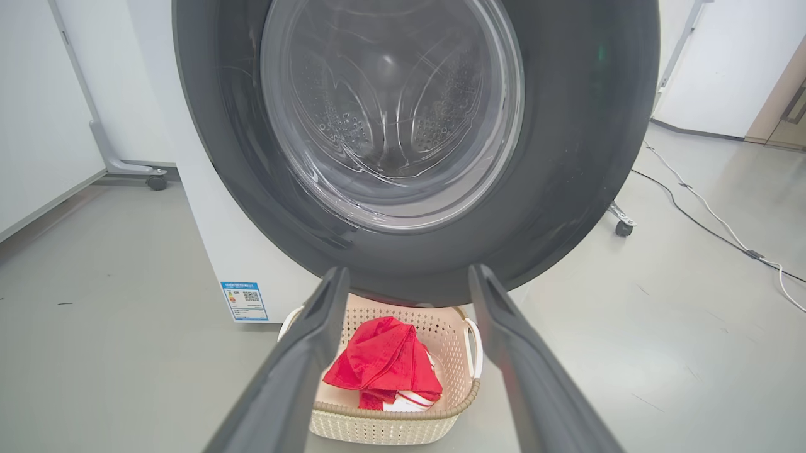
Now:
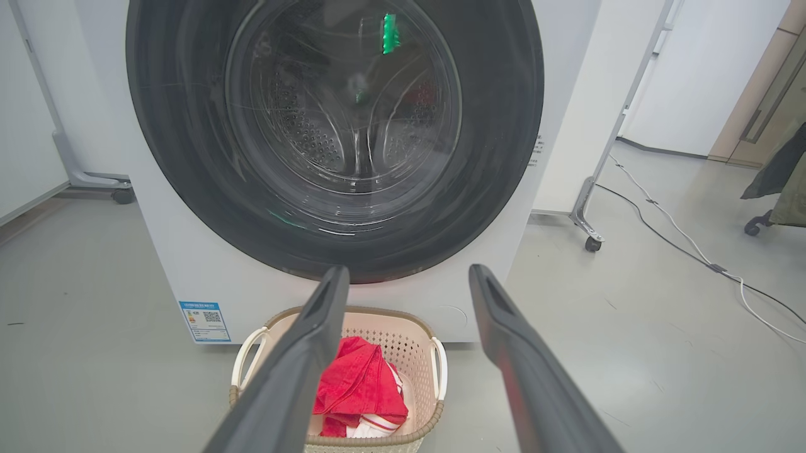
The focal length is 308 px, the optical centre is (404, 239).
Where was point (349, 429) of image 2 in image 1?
[385, 404]
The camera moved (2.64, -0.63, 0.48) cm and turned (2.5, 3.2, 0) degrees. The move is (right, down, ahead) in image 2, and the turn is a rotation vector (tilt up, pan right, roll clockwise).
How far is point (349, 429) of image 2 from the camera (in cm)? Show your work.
Match in image 1: (385, 404)
Lens distortion: small
With the camera's turn undone = (385, 404) rotated by (-2.5, -3.2, 0) degrees = (367, 423)
Shift in x = 367 - 349 = 18 px
Pixels from centre = 367 - 404 = -37 px
Depth = (focal length * move right - pixels from centre * move ahead) / shift = (308 * 2.64 - (-37) * 0.48) / 18 = (813.12 - (-17.76)) / 18 = 830.88 / 18 = 46.2 cm
